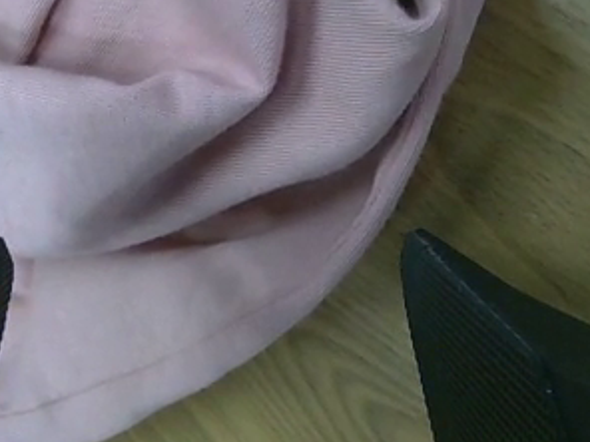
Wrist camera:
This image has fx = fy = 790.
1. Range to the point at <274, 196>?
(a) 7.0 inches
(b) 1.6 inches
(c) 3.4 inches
(a) 7.0 inches
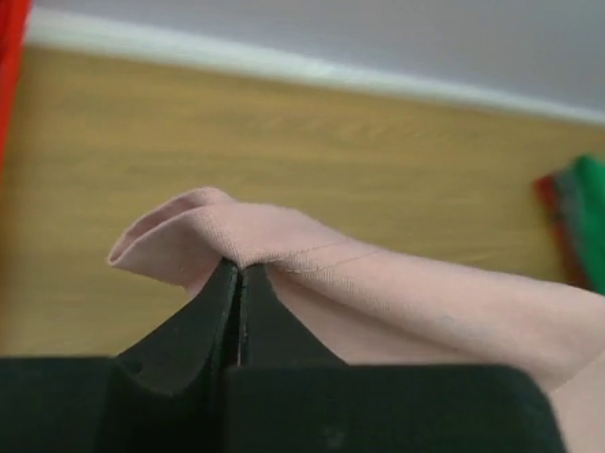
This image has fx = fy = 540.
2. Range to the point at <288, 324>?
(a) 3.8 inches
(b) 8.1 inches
(a) 3.8 inches
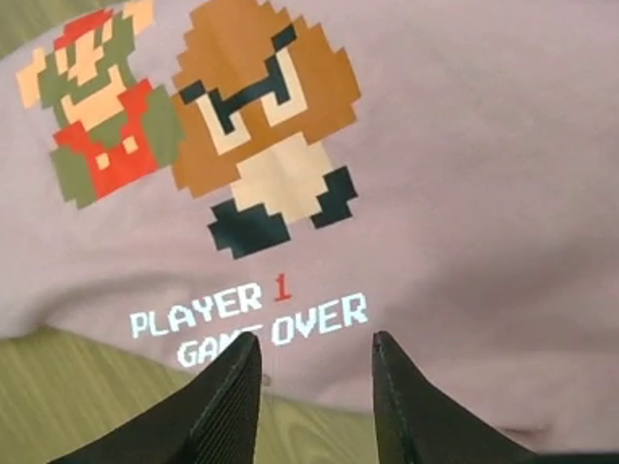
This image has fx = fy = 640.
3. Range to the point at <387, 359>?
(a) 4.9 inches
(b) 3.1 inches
(a) 4.9 inches
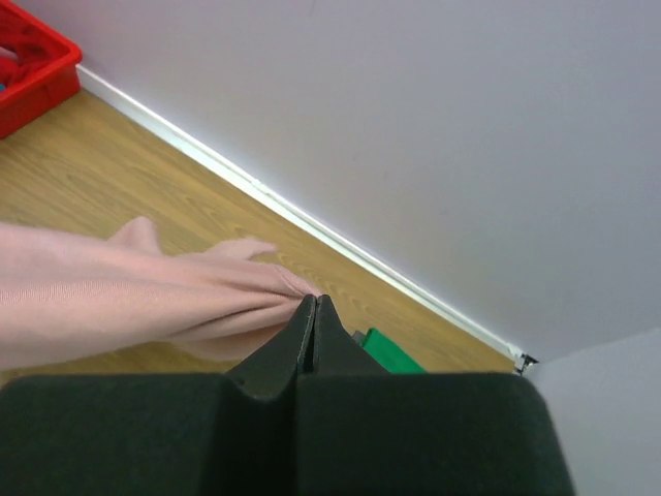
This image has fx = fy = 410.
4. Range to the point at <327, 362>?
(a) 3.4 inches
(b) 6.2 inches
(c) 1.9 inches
(a) 3.4 inches
